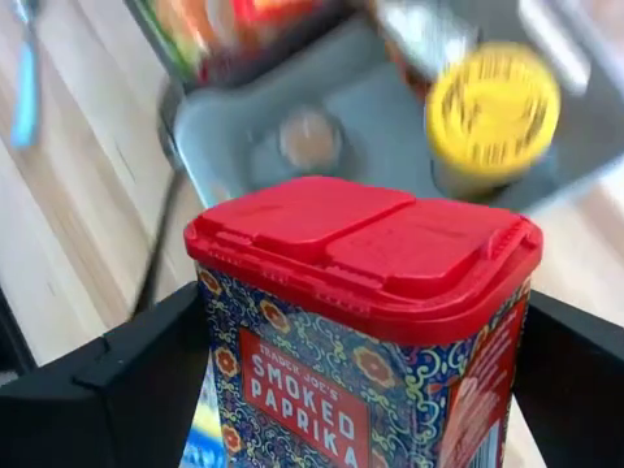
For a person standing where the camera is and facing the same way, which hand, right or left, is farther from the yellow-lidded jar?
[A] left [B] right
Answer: [A]
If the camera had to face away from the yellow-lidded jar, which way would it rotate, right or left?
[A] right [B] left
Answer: [B]
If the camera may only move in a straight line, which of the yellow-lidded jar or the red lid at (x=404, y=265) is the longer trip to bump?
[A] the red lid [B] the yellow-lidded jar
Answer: [B]
